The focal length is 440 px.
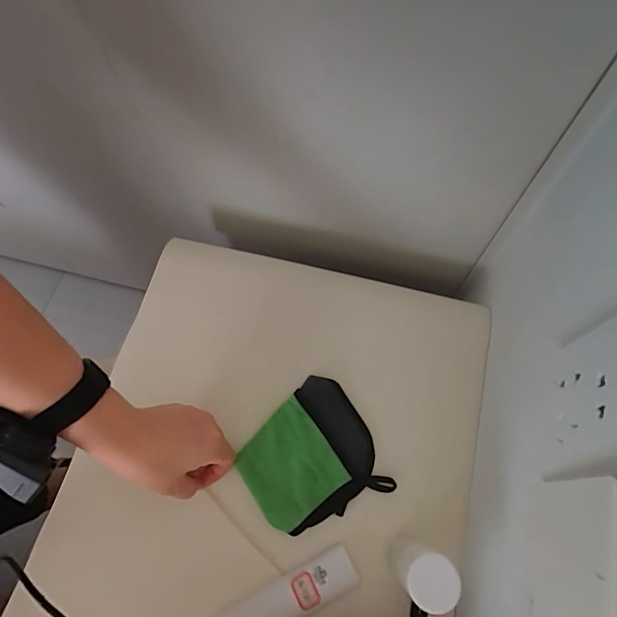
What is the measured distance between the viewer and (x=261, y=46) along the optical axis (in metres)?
0.279

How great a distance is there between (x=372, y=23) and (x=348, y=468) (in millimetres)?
363

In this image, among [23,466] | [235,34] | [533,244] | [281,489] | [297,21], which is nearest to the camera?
[297,21]

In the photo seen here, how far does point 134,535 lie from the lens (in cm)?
43.5

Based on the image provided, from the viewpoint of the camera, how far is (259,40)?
272 mm

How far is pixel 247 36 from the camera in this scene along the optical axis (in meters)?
0.275

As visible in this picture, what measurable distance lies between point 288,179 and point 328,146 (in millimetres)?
94

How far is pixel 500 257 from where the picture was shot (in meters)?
0.503

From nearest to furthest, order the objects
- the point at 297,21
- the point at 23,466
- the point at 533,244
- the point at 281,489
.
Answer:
the point at 297,21 < the point at 23,466 < the point at 281,489 < the point at 533,244

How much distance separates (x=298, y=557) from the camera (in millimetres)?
406

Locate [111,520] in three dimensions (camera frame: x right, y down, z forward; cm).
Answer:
(-19.8, 21.4, 43.9)

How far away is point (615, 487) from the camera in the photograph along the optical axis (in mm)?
195

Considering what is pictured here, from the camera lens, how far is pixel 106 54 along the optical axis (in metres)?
0.404

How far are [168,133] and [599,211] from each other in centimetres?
44.9

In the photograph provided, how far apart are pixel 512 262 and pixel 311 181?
0.818ft

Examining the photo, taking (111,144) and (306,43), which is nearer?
(306,43)

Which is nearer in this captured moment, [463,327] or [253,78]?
[253,78]

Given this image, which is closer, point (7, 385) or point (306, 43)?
point (306, 43)

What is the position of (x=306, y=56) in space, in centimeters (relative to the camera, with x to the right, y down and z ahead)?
(-0.1, -15.3, 26.6)

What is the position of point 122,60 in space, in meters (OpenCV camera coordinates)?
(-0.170, -0.228, 0.400)

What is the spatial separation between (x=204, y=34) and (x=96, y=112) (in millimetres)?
249

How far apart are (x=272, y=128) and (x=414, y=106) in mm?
141

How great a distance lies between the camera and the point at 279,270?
1.760 feet
